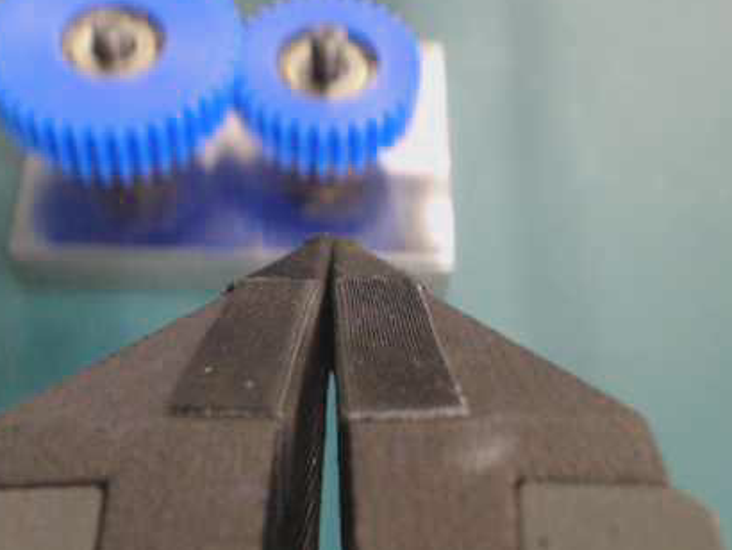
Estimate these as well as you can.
Q1. Point to a small gear, then give the depth in cm.
A1. (329, 72), 38 cm

Q2. Where in the image can you see the larger gear?
A2. (109, 54)

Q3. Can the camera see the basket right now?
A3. No

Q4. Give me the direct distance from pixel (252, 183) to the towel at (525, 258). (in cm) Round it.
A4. Towel not found

